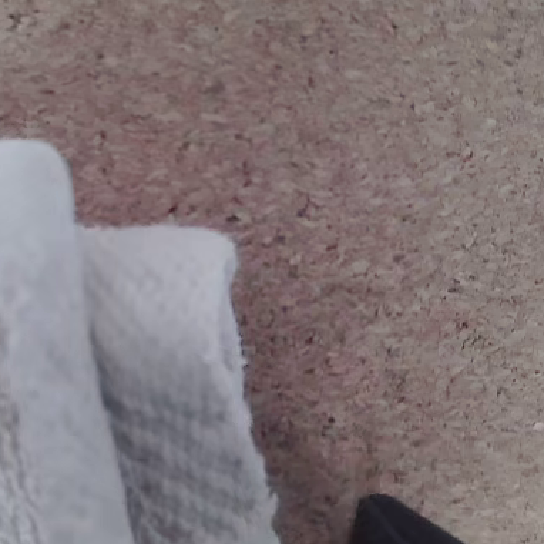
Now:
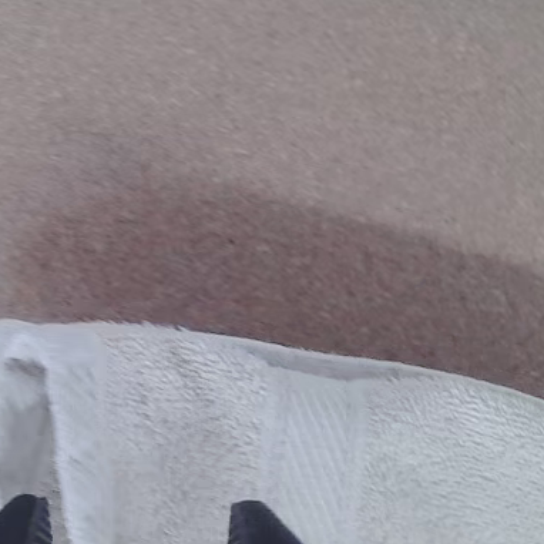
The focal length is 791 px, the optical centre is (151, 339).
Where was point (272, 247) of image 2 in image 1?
out of view
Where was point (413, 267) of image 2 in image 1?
out of view
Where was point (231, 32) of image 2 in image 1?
out of view
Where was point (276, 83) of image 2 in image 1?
out of view
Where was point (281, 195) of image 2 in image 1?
out of view
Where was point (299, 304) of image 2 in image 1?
out of view
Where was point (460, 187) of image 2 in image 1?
out of view
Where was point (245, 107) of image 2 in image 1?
out of view
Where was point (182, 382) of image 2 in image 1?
out of view
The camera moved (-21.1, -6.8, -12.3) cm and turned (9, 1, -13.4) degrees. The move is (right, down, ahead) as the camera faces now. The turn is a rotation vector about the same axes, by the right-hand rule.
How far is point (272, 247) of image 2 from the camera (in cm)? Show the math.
In image 1: out of view, so can't triangulate
Estimated depth ≈ 22.8 cm
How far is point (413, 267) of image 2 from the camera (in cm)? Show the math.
In image 1: out of view, so can't triangulate
Estimated depth ≈ 22.5 cm
